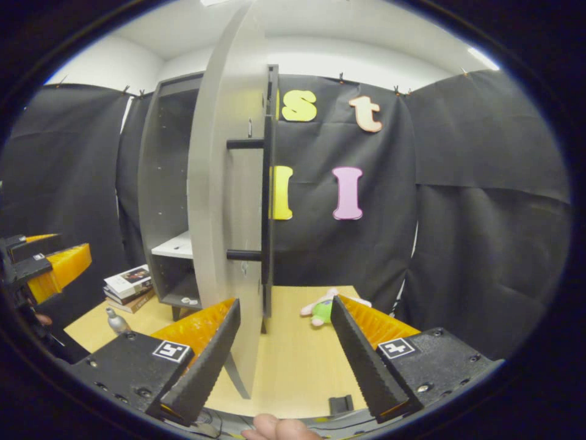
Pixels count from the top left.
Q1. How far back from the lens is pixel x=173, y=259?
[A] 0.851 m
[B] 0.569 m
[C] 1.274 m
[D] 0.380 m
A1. B

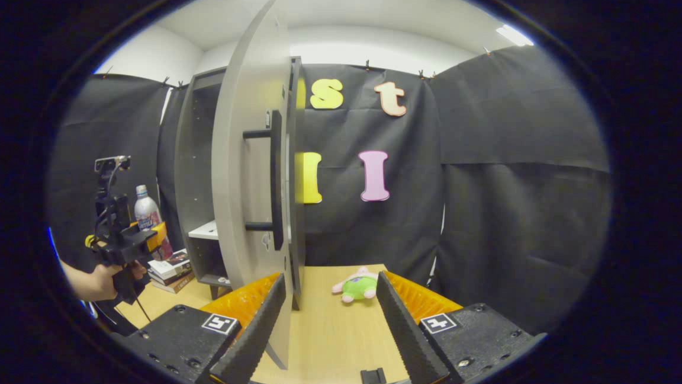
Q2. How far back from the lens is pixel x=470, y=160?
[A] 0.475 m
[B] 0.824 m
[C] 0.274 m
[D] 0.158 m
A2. B

